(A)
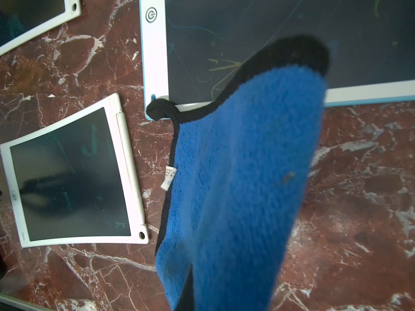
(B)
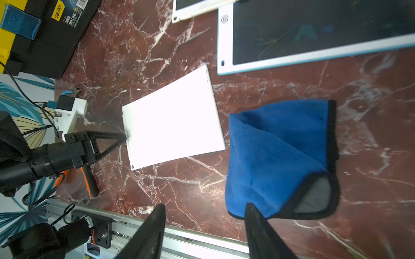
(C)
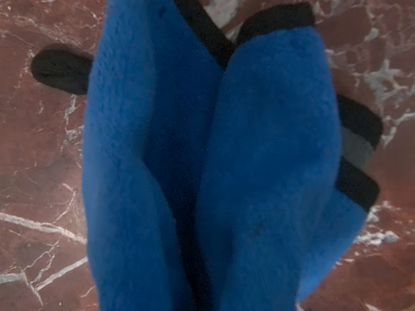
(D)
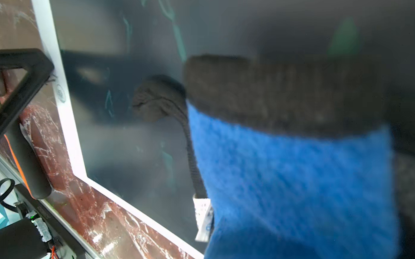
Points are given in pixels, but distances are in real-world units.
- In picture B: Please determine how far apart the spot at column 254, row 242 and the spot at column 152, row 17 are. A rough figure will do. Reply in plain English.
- I'd say 0.43 m.
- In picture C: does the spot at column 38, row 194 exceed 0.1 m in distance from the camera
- yes
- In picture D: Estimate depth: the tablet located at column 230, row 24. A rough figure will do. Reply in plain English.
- Looks like 0.08 m.
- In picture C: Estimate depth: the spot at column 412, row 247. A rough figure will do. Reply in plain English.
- Depth: 0.16 m.
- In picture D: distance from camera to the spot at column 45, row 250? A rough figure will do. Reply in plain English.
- I'd say 0.32 m.
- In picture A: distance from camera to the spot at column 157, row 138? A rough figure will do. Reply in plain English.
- The depth is 0.18 m.
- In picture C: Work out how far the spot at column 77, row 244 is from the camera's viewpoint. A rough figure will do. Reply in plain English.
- About 0.18 m.
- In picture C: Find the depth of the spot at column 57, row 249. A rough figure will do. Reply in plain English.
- Looks like 0.18 m.
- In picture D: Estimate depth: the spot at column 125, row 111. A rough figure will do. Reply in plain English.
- 0.14 m.
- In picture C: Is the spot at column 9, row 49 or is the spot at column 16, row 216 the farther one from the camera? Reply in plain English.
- The spot at column 16, row 216 is deeper.
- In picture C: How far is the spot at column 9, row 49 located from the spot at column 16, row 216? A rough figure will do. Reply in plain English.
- It's about 0.09 m.
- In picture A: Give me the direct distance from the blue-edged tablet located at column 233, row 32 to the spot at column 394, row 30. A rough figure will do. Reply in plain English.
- Somewhere around 0.11 m.
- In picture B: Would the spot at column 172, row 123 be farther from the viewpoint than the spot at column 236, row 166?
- yes
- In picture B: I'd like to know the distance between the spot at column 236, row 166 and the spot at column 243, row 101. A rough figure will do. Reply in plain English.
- Estimated: 0.10 m.
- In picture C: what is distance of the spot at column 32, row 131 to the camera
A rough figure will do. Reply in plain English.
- Maybe 0.16 m.
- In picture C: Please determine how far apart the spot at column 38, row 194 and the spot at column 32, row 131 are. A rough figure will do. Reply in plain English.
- My estimate is 0.03 m.
